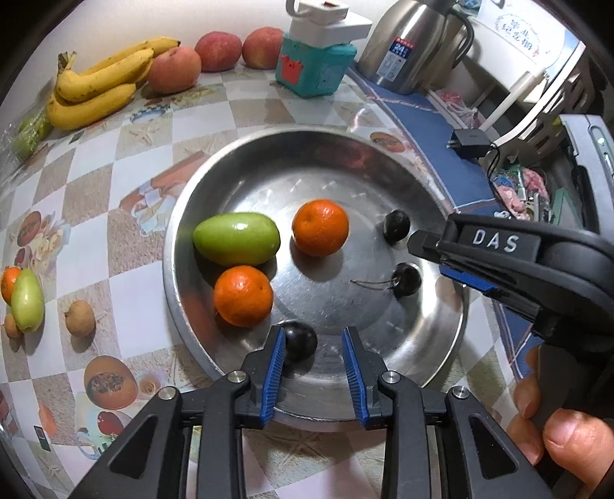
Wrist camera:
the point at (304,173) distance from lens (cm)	20.2
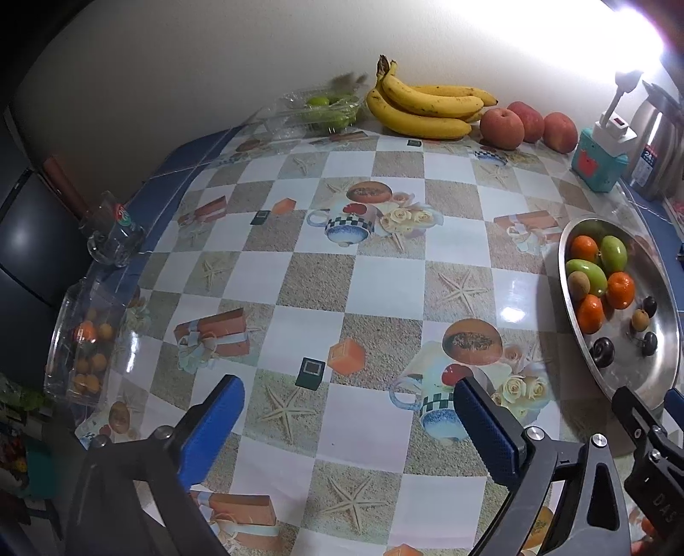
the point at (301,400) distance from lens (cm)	19.8
